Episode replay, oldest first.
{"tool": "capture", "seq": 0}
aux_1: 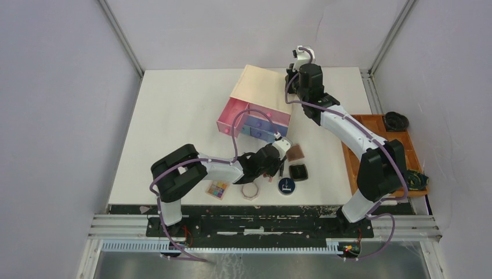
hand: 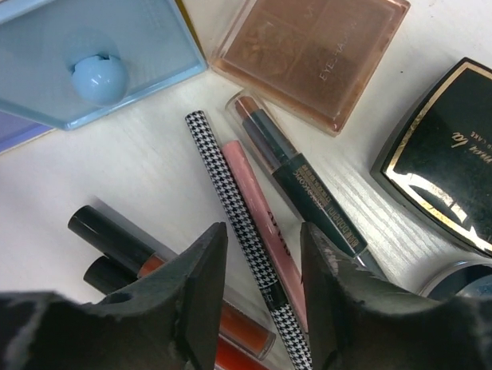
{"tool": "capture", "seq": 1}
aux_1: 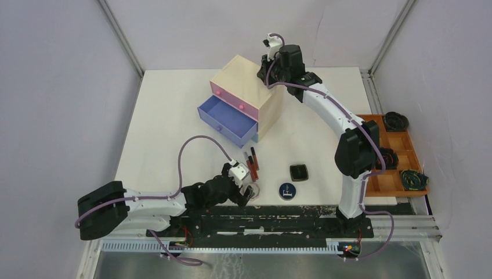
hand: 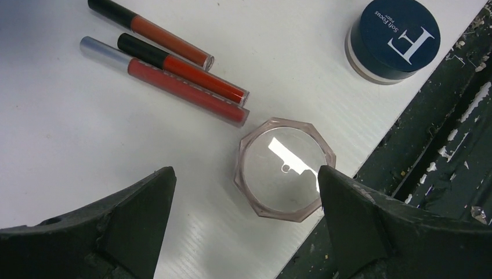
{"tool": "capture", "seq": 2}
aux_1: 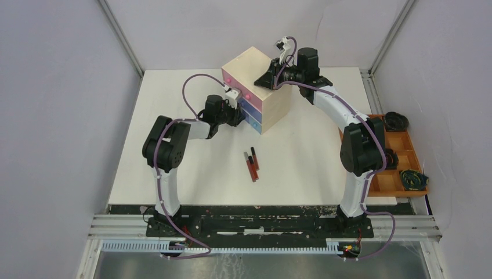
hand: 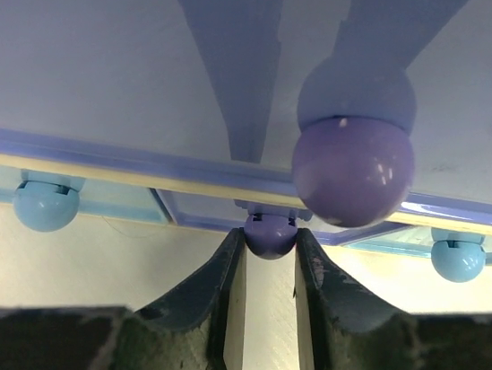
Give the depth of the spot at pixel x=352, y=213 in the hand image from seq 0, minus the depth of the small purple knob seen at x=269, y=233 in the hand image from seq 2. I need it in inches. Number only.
1.1

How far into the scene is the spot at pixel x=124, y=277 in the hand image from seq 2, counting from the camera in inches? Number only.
6.5

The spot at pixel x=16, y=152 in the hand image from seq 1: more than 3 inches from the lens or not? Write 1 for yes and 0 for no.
1

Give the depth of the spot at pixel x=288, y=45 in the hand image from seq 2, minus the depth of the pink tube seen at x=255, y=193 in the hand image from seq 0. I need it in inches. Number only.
-3.7

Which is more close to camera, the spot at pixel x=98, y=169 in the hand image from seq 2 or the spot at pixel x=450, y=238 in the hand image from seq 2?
spot at pixel x=98, y=169 in the hand image from seq 2

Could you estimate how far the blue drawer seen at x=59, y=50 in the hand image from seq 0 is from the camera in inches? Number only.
4.4

